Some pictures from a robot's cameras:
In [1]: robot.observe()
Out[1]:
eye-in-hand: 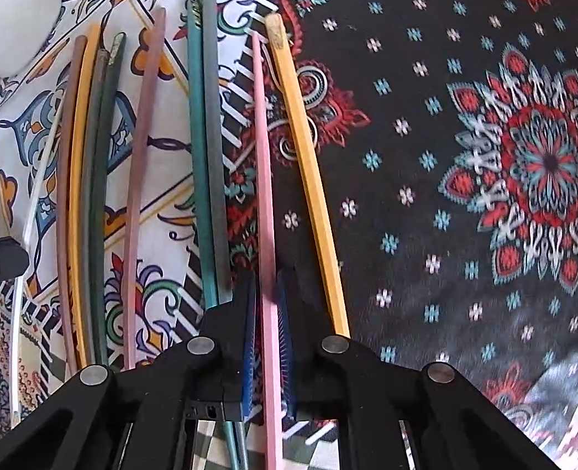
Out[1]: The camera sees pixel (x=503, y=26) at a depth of twelve centimetres.
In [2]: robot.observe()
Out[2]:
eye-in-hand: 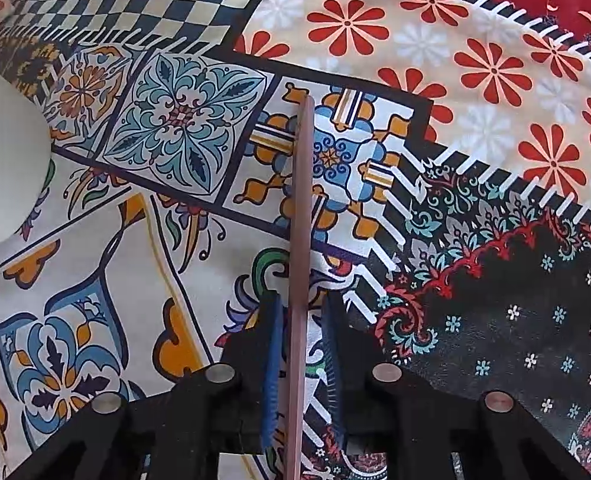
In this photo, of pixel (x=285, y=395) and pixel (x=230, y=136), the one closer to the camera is pixel (x=285, y=395).
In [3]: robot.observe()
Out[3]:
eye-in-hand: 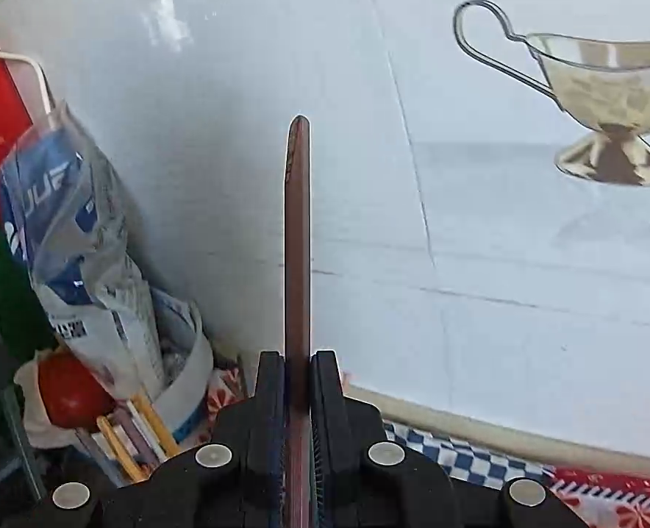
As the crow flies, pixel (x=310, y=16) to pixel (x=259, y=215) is fifteen centimetres.
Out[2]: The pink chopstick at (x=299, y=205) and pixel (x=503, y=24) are fifteen centimetres apart.
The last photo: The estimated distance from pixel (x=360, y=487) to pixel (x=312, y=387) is three centimetres.
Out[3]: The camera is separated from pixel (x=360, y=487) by seven centimetres.
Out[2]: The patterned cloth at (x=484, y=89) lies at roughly fourteen centimetres from the camera.
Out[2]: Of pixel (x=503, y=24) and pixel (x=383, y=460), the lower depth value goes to pixel (x=383, y=460).
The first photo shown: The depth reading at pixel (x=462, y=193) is twelve centimetres.
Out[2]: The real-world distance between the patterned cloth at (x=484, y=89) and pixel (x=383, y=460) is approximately sixteen centimetres.
